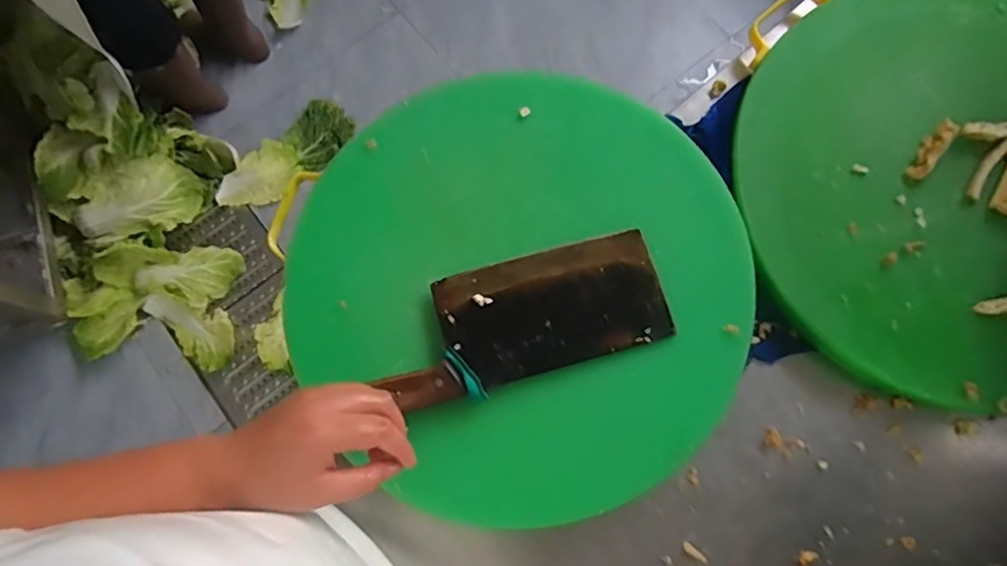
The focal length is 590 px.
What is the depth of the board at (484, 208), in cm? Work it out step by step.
Opposite edges: (283, 299), (756, 299)
Real size ≈ 41.9 cm
Size in the image = 756 - 283 = 473 px
Distance from the camera = focal length · real size / size in the image = 590 · 41.9 / 473 = 52.3 cm
